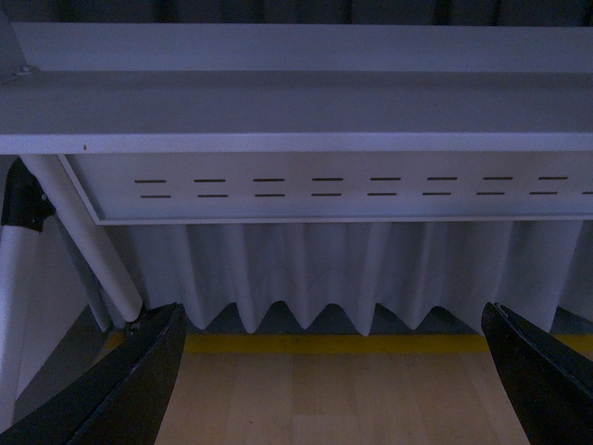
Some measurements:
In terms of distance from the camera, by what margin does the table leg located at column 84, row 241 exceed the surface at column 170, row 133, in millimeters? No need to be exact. 175 mm
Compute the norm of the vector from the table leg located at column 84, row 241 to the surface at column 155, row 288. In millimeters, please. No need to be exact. 239 mm
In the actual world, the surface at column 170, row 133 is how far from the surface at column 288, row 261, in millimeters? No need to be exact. 380 mm
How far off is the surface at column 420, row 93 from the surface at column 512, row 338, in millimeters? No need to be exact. 435 mm
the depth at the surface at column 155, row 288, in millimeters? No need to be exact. 755 mm
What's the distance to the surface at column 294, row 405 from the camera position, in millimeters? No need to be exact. 682 mm
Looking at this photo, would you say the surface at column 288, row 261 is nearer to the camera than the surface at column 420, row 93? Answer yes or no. no
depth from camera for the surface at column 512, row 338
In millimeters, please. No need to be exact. 86 mm
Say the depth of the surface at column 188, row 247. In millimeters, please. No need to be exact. 682 mm
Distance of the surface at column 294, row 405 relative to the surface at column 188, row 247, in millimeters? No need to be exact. 351 mm
